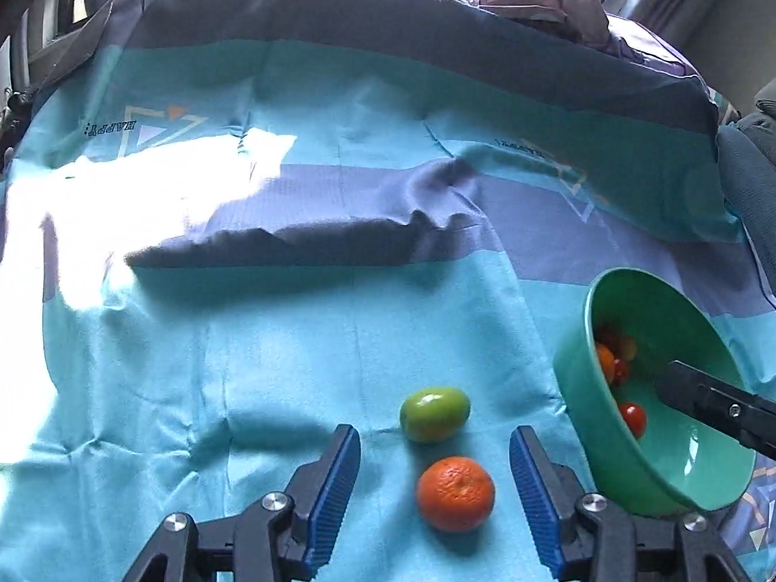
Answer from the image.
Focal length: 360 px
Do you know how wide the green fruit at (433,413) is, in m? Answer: ~0.041 metres
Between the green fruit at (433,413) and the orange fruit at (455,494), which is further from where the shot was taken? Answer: the green fruit
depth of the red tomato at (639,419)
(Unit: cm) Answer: ~23.8 centimetres
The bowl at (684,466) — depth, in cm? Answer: ~24.9 centimetres
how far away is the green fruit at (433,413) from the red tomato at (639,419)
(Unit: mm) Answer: ~164 millimetres
